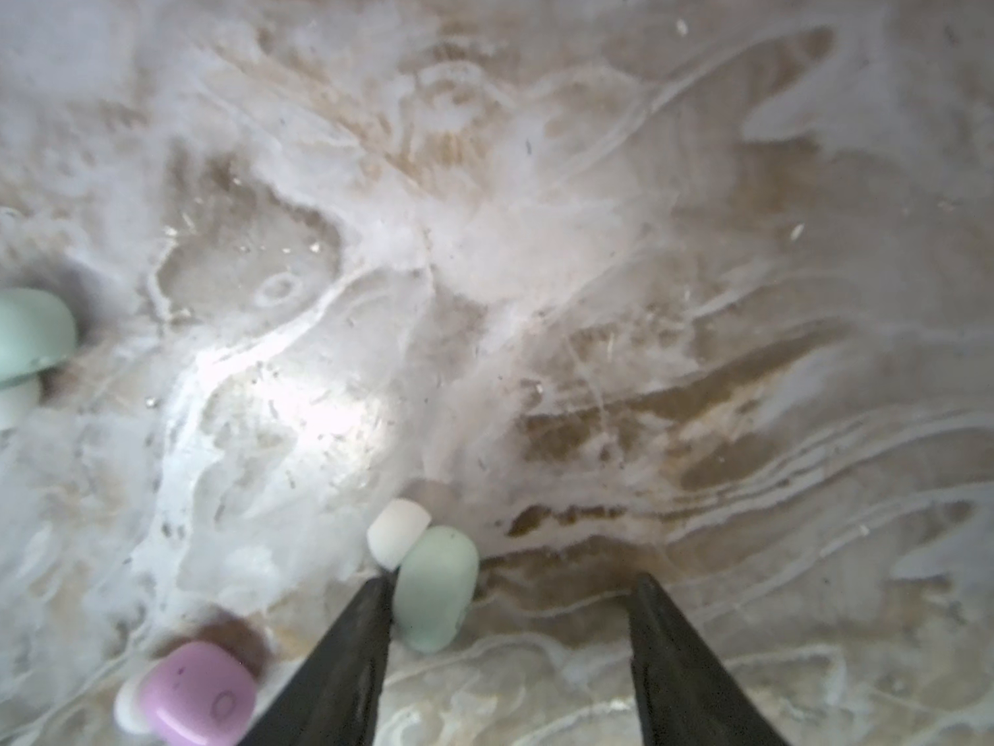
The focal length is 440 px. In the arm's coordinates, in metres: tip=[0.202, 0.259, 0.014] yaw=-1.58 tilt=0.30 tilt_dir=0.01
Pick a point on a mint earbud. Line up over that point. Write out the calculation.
Mint earbud: pixel (436, 588)
Where the gripper would land: (514, 593)
Offset right in the picture ≈ -0.015 m
Offset up in the picture ≈ 0.007 m
Picture right, in the arm's axes = (cos(yaw), sin(yaw)) = (cos(-1.58), sin(-1.58)) = (-0.009, -1.000)
Picture up, in the arm's axes = (-sin(yaw), cos(yaw)) = (1.000, -0.009)
Move = offset right × picture right + offset up × picture up = -0.015 × (-0.009, -1.000) + 0.007 × (1.000, -0.009) = (0.007, 0.015) m
New position = tip + move = (0.202, 0.259) + (0.007, 0.015) = (0.209, 0.274) m
Length of the move = √(0.007² + 0.015²) = 0.017 m
Already lined up (within 0.02 m)? 0.017 < 0.02, so yes
